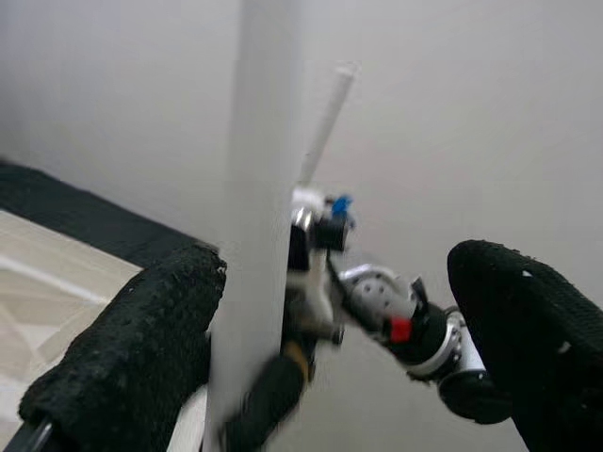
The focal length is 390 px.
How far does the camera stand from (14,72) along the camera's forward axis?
0.824m

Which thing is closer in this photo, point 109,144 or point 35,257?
point 35,257

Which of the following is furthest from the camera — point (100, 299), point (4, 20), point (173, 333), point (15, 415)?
point (4, 20)

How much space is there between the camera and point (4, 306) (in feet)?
1.419

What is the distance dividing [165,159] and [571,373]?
0.897 metres

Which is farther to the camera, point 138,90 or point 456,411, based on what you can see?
point 138,90

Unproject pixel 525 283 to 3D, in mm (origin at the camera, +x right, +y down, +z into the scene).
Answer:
(42, 10, 72)

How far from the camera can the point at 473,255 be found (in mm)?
90

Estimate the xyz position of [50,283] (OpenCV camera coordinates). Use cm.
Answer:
(-33.5, 7.2, 49.9)

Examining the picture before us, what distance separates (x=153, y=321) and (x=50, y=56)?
100.4 centimetres

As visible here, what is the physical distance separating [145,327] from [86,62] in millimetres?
962

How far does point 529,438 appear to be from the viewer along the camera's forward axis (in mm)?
69

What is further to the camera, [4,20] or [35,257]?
[4,20]

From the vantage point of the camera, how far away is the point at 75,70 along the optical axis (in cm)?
82.5

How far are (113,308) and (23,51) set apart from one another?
102.9cm

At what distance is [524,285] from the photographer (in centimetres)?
7.2

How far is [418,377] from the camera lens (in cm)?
33.8

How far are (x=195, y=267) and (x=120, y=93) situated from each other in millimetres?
898

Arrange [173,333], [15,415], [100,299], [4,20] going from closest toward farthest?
[173,333] < [15,415] < [100,299] < [4,20]

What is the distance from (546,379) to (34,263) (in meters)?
0.617

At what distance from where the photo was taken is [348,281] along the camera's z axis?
11.69 inches

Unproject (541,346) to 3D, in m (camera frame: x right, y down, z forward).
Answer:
(0.041, 0.020, 0.064)

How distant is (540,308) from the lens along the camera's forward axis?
0.067 meters
